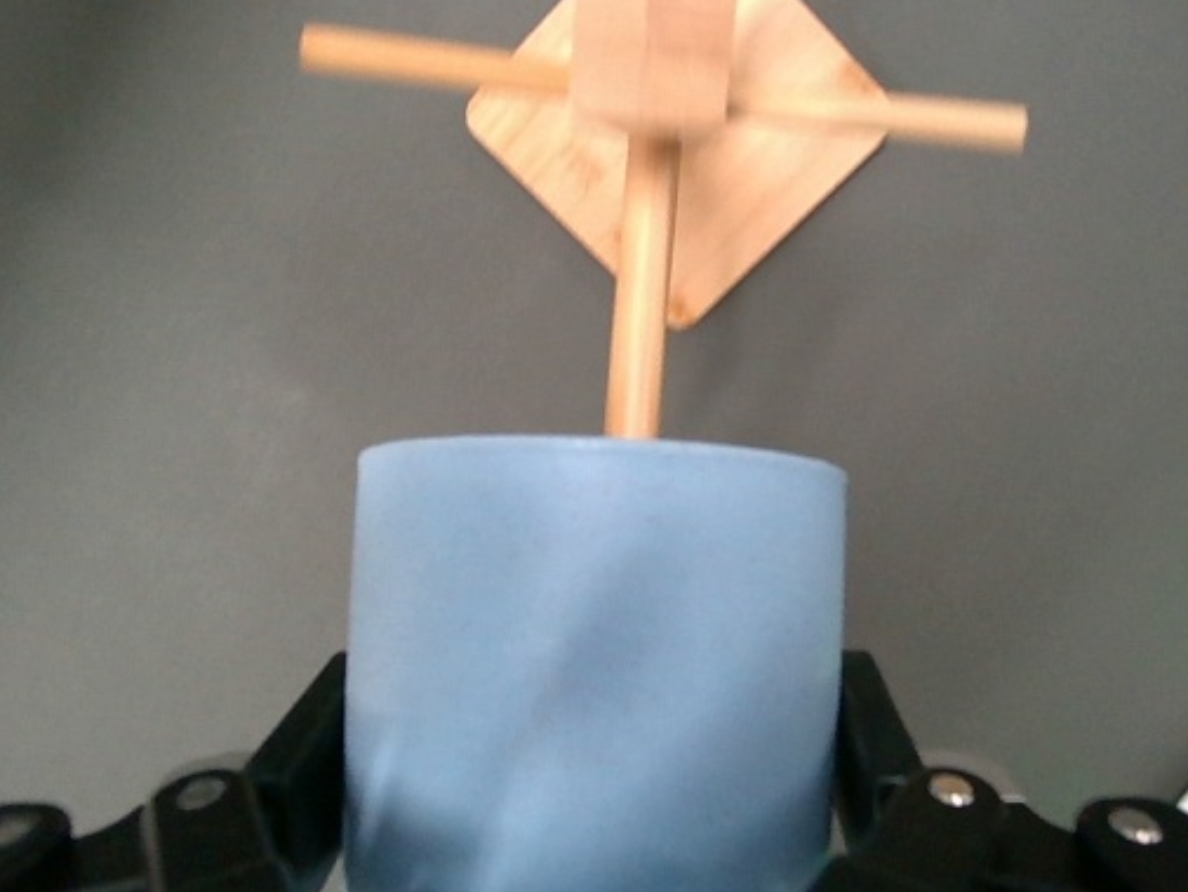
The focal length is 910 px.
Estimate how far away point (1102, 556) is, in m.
0.518
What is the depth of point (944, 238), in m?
0.482
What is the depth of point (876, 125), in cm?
23.4
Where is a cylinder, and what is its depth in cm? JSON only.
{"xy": [594, 688], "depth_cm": 10.4}
